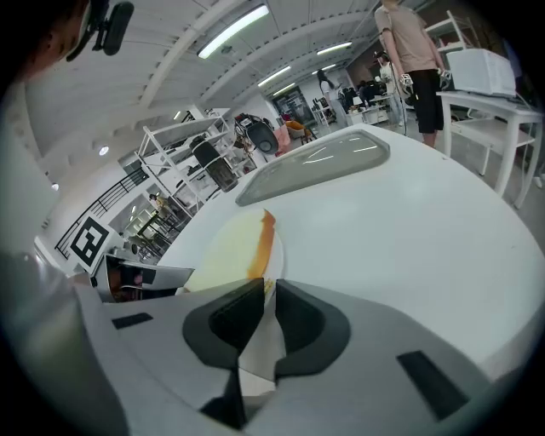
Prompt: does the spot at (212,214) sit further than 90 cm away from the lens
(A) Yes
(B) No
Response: (B) No

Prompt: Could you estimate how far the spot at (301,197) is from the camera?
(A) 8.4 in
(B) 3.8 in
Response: (A) 8.4 in

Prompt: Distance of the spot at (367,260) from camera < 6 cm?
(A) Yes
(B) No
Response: (B) No

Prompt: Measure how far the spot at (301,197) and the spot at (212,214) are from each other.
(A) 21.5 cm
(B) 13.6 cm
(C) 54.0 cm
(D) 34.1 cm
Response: (D) 34.1 cm

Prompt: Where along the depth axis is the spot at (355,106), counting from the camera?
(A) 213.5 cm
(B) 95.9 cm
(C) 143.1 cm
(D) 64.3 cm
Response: (A) 213.5 cm

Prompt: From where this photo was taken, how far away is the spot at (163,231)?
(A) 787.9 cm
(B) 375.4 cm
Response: (B) 375.4 cm

